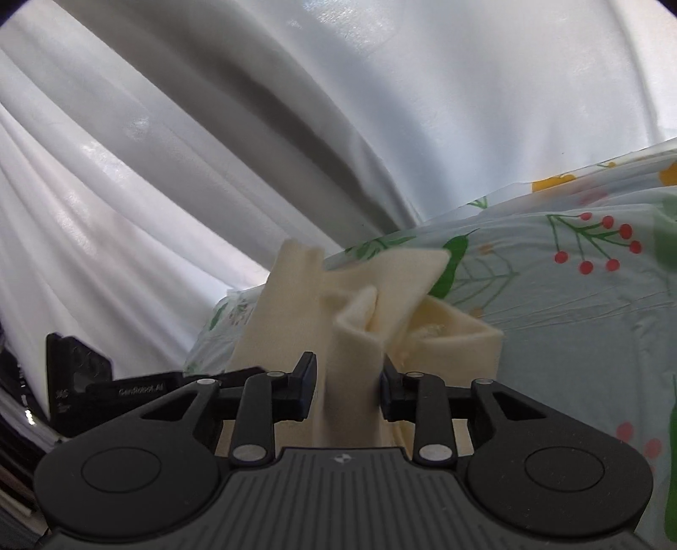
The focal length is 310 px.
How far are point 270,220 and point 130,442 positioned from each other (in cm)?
47.3

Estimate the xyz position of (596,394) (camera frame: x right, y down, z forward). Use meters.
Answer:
(0.150, 0.064, 0.135)

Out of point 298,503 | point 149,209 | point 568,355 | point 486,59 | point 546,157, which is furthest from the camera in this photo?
point 149,209

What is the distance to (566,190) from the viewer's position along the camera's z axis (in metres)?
0.250

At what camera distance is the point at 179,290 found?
0.772 metres

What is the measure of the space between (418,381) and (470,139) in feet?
0.994

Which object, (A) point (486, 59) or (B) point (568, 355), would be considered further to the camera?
(A) point (486, 59)

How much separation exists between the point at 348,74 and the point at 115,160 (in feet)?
1.647

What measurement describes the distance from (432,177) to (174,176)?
1.306 ft

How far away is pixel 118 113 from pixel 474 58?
488mm

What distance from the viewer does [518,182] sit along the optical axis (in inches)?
12.66

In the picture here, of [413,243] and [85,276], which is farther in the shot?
[85,276]

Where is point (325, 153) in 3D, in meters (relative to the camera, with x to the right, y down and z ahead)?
(-0.024, -0.168, 0.375)

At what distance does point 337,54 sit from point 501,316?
0.933ft

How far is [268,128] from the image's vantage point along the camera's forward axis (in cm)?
35.4

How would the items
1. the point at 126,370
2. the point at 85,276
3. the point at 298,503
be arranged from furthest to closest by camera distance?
the point at 126,370 → the point at 85,276 → the point at 298,503

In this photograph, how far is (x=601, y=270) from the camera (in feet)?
0.565

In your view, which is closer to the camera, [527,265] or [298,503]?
[298,503]

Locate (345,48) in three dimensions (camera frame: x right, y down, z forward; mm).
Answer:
(1, -233, 245)

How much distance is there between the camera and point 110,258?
65.3 cm

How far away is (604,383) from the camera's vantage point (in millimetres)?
134

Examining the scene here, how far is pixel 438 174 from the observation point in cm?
34.9

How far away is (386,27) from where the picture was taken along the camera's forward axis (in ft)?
0.713
